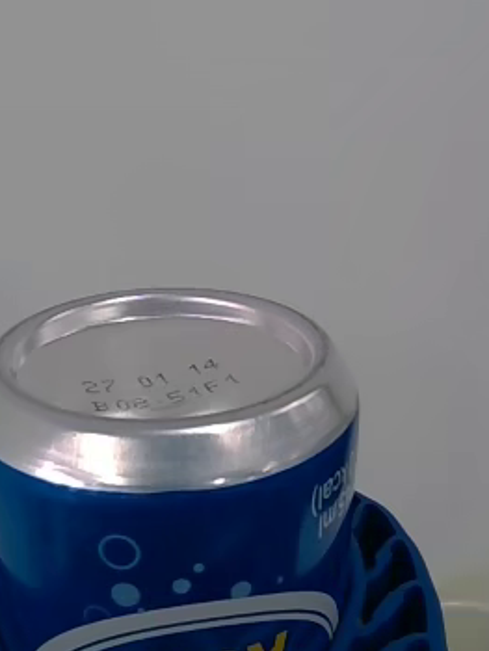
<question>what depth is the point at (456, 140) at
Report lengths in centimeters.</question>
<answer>34.8</answer>
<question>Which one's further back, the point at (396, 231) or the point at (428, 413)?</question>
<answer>point at (428, 413)</answer>
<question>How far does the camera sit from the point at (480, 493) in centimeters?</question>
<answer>44.9</answer>
